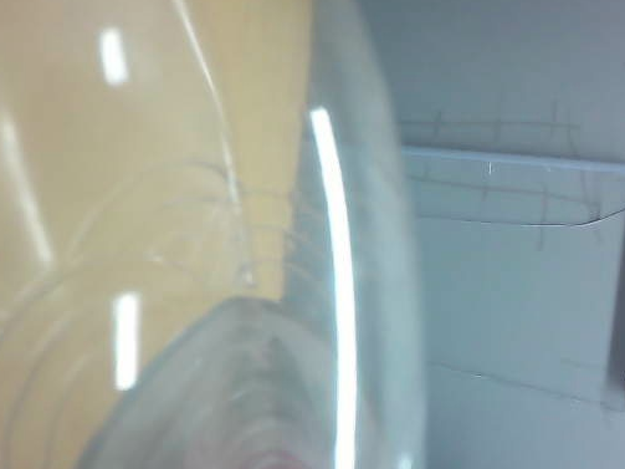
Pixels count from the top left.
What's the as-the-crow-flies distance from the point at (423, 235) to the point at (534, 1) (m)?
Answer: They're about 0.712 m apart.
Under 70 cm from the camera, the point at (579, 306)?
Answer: No
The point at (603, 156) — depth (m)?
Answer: Estimated at 1.547 m.
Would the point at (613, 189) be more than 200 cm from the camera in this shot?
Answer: No
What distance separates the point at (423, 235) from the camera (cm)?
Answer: About 168.4 cm.
